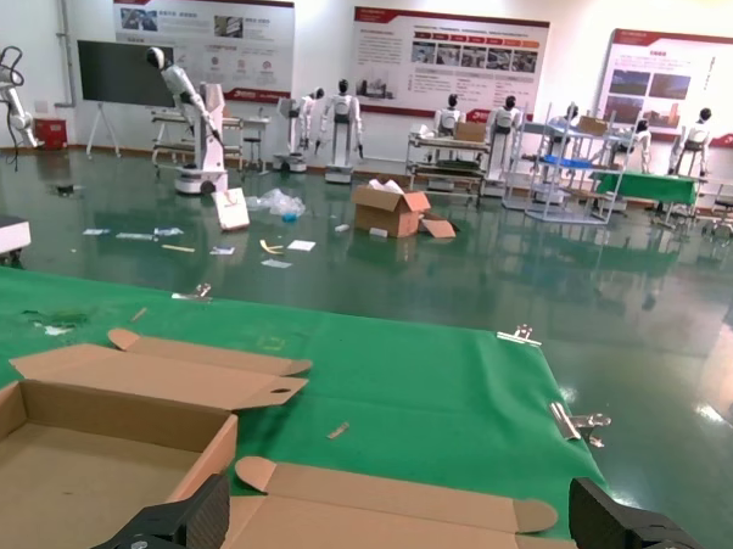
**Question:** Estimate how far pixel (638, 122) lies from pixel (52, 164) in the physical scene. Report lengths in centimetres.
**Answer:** Roughly 720.6 centimetres.

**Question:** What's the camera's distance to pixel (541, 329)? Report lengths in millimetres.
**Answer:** I'd estimate 2867 millimetres.

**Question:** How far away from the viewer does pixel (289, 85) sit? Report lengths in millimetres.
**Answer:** Approximately 6266 millimetres.

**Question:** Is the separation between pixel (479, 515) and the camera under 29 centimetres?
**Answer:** no

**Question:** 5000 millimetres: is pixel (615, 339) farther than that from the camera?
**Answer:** no

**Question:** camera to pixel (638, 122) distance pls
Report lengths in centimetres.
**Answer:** I'd say 540.1 centimetres.

